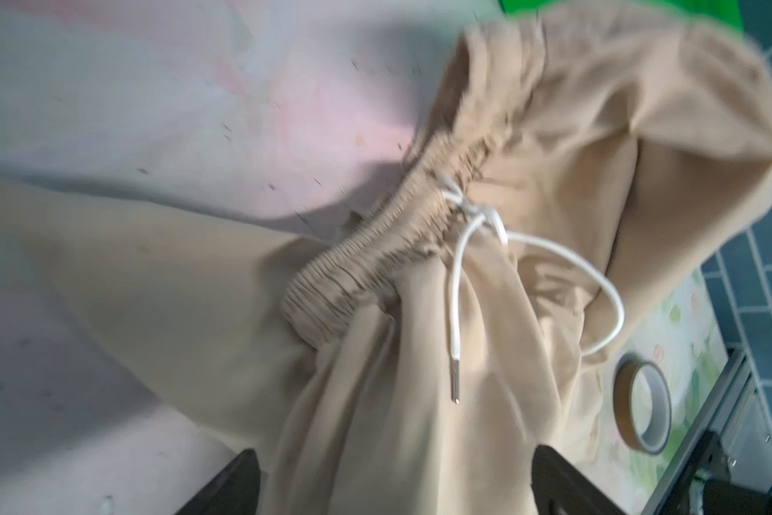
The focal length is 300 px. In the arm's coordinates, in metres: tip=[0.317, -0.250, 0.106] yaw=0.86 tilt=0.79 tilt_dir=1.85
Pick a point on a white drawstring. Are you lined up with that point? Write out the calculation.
White drawstring: pixel (478, 213)
Spot straight below the gripper: (312, 403)
Error right in the picture ≈ 0.093 m
Error up in the picture ≈ 0.110 m
Picture right, in the arm's axes = (cos(yaw), sin(yaw)) = (cos(0.86), sin(0.86)) = (0.652, 0.758)
Picture up, in the arm's axes = (-sin(yaw), cos(yaw)) = (-0.758, 0.652)
Move = error right · picture right + error up · picture up = 0.093 · (0.652, 0.758) + 0.110 · (-0.758, 0.652) = (-0.023, 0.142) m
Goal = tip + move = (0.317, -0.250) + (-0.023, 0.142) = (0.294, -0.108) m
Length of the move = √((-0.023)² + 0.142²) = 0.144 m
Lined up (within 0.02 m)? 0.144 ≥ 0.02, so no
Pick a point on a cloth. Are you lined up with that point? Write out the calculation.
Cloth: pixel (612, 122)
Spot straight below the gripper: (312, 403)
Error right in the picture ≈ 0.139 m
Error up in the picture ≈ 0.149 m
Picture right, in the arm's axes = (cos(yaw), sin(yaw)) = (cos(0.86), sin(0.86)) = (0.652, 0.758)
Picture up, in the arm's axes = (-sin(yaw), cos(yaw)) = (-0.758, 0.652)
Move = error right · picture right + error up · picture up = 0.139 · (0.652, 0.758) + 0.149 · (-0.758, 0.652) = (-0.022, 0.203) m
Goal = tip + move = (0.317, -0.250) + (-0.022, 0.203) = (0.295, -0.047) m
Length of the move = √((-0.022)² + 0.203²) = 0.204 m
Lined up (within 0.02 m)? 0.204 ≥ 0.02, so no
